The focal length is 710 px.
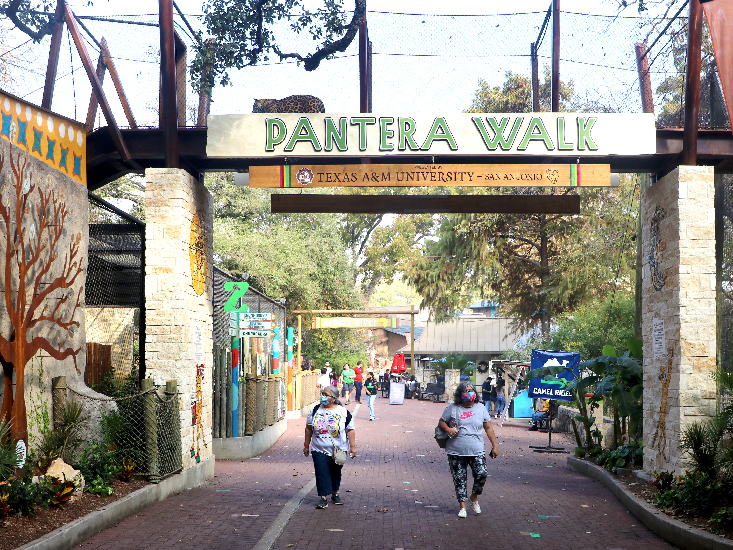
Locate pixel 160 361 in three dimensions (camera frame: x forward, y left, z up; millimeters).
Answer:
(10142, 2936, -1237)

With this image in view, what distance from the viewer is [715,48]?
26.4ft

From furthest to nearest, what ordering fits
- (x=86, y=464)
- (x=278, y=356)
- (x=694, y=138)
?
1. (x=278, y=356)
2. (x=694, y=138)
3. (x=86, y=464)

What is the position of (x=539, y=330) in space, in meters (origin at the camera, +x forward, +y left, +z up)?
(33.01, -8.13, -2.62)

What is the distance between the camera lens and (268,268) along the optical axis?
29.0m

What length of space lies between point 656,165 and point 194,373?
24.8 ft

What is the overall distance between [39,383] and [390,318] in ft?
80.6

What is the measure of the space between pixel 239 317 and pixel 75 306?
5914 millimetres

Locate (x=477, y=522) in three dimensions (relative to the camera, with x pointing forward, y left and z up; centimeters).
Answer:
(825, -130, -289)

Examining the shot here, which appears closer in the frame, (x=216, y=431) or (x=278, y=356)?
(x=216, y=431)

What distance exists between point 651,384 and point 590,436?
404 cm

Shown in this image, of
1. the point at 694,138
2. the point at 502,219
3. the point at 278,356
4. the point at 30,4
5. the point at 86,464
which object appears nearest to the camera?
the point at 86,464

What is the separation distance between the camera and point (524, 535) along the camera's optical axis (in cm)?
756

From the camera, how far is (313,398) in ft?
102

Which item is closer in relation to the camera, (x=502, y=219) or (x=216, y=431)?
(x=216, y=431)

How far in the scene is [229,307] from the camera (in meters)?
13.1

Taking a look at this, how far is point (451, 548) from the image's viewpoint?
22.4 feet

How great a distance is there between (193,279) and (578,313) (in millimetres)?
18472

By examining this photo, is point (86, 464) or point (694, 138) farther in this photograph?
point (694, 138)

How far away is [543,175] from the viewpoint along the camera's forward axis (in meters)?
10.3

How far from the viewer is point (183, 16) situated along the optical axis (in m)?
11.0

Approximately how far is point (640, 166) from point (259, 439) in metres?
9.75

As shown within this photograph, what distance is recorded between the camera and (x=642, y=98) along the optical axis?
10.4 meters
